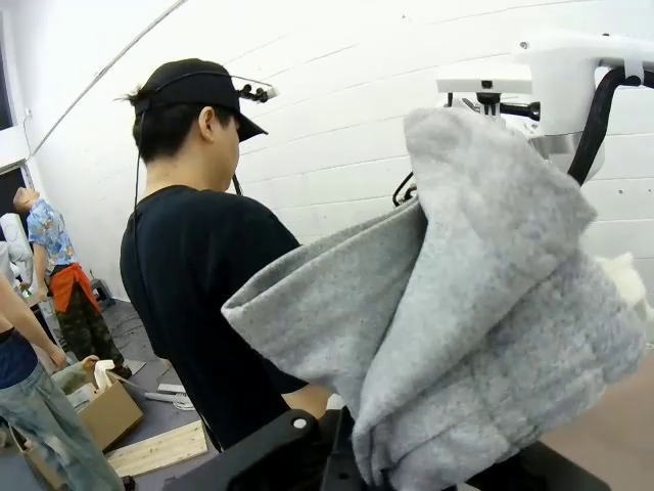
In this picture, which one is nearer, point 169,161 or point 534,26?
point 169,161

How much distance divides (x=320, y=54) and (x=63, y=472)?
241.6 cm

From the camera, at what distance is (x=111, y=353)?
8.931ft

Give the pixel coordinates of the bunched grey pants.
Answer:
(480, 338)

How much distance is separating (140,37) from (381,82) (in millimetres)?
1826

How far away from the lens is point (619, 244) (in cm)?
131.2

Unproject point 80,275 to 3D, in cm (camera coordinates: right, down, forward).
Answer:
(-208.4, 21.4, 263.0)

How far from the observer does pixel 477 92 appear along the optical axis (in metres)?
0.247

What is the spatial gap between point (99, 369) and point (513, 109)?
2.836m

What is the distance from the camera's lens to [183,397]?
222.5 centimetres

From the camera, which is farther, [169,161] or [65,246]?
[65,246]

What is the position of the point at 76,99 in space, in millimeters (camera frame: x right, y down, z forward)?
(-2407, -1446, 2750)

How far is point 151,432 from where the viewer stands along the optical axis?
1990mm

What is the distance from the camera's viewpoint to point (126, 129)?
2.550m

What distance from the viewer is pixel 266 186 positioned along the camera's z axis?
83.98 inches

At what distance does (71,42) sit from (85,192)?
5.280 feet

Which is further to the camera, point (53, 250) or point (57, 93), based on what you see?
point (57, 93)

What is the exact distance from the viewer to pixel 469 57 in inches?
52.34
